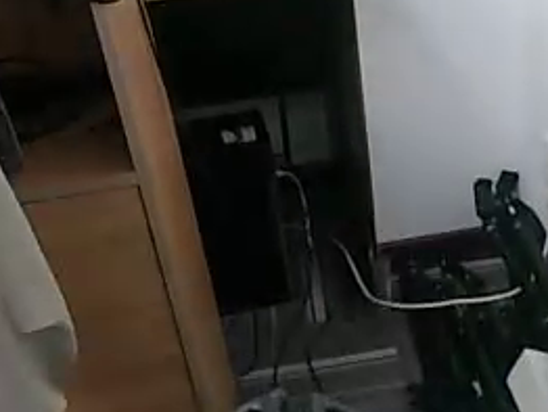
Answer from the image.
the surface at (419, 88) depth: 127 centimetres
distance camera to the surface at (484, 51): 123 centimetres
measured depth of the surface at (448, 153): 132 centimetres
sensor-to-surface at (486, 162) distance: 132 centimetres
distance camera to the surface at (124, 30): 93 centimetres
